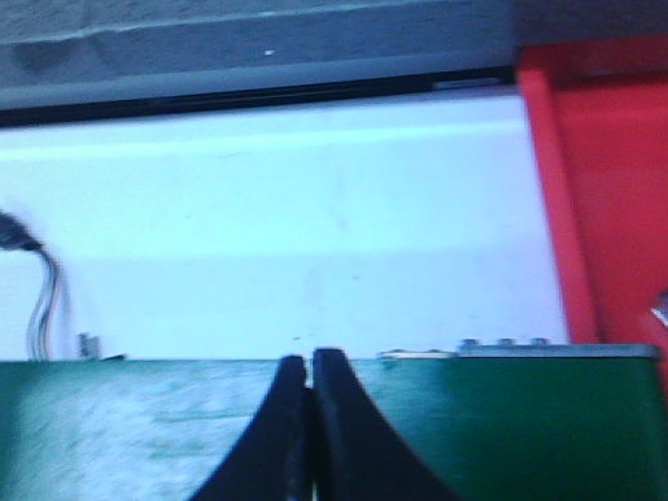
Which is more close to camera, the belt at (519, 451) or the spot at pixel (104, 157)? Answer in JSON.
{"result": "belt at (519, 451)"}
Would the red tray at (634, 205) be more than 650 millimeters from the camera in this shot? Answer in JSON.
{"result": false}
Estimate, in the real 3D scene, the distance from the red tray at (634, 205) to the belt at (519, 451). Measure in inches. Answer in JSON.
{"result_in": 6.6}
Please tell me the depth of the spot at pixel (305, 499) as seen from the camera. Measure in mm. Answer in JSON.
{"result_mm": 71}
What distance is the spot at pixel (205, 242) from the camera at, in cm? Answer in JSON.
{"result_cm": 37.4}
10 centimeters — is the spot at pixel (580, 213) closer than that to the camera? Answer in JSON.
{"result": false}
